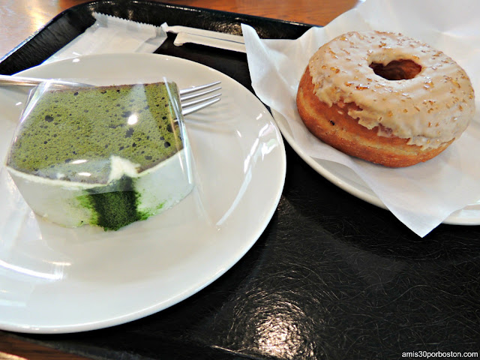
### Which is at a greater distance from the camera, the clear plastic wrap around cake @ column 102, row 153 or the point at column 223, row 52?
The point at column 223, row 52, by depth.

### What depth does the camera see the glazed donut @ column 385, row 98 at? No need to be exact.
The glazed donut @ column 385, row 98 sits about 25 cm away.

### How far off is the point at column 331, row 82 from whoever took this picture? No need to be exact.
Somewhere near 26 cm.

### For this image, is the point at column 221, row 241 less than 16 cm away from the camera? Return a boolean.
false

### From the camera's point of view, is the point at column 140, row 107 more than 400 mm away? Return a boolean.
false

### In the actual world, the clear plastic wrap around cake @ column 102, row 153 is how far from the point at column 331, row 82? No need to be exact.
Looks like 13 cm.

